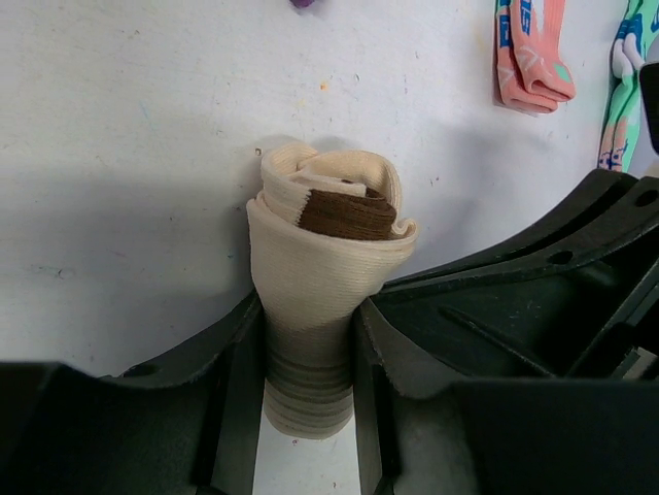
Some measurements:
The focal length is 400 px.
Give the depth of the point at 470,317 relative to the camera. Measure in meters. 0.148
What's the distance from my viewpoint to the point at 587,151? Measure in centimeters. 42.9
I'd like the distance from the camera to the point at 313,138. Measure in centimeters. 16.7
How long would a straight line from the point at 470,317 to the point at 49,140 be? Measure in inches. 5.7
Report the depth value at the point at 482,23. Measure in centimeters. 25.1
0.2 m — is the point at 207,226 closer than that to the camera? Yes.
